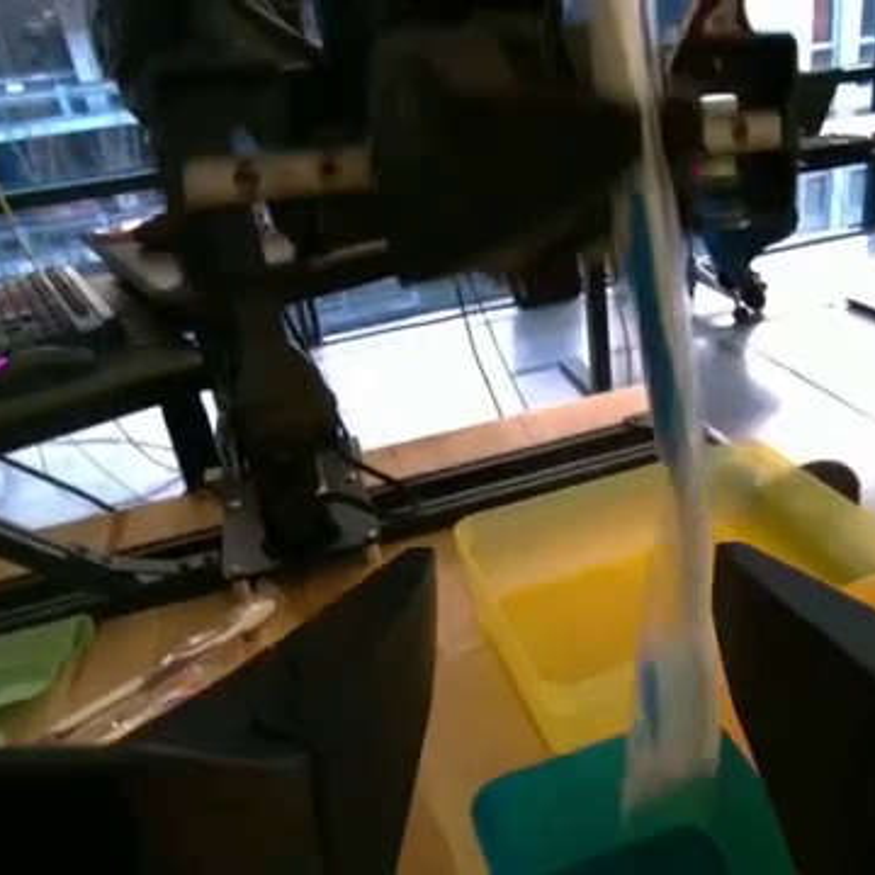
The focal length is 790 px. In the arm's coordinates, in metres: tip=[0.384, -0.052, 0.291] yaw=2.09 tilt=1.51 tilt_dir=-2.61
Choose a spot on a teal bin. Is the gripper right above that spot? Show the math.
Teal bin: at (555, 830)
Going straight down, the gripper lands: below the picture
Offset right in the picture ≈ -0.027 m
Offset up in the picture ≈ 0.176 m
Picture right, in the arm's axes = (cos(yaw), sin(yaw)) = (cos(2.09), sin(2.09)) = (-0.496, 0.868)
Picture up, in the arm's axes = (-sin(yaw), cos(yaw)) = (-0.868, -0.496)
Move = offset right × picture right + offset up × picture up = -0.027 × (-0.496, 0.868) + 0.176 × (-0.868, -0.496) = (-0.139, -0.111) m
Target = tip + move = (0.384, -0.052) + (-0.139, -0.111) = (0.245, -0.163) m
Length of the move = √((-0.139)² + (-0.111)²) = 0.178 m
Lined up (within 0.02 m)? 0.178 ≥ 0.02, so no
